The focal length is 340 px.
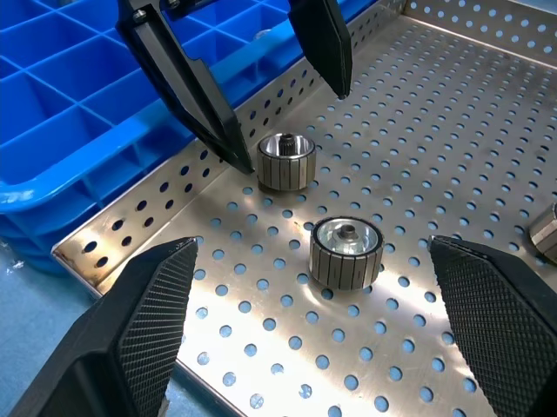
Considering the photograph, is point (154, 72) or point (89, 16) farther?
point (89, 16)

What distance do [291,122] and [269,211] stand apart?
90mm

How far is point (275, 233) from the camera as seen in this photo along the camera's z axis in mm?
214

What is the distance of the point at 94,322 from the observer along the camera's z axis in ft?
0.202

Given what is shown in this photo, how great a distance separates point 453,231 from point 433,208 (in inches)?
0.81

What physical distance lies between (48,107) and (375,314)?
242 millimetres

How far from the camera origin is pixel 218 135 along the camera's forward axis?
153 mm

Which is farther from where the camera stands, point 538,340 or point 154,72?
point 154,72

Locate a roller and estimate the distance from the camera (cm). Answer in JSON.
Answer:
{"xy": [286, 160], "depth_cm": 21.2}

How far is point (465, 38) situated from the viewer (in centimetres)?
37.4

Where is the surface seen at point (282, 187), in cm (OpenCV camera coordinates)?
(0.6, -1.3, 22.4)

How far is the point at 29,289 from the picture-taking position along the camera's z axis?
0.610 feet

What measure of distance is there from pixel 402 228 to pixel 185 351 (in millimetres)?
149

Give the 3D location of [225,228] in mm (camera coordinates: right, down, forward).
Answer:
(-29, 13, 212)

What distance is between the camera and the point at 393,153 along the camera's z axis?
0.874 feet

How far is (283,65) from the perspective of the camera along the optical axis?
250 millimetres

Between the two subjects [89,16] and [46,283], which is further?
[89,16]

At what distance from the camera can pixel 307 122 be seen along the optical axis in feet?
0.911
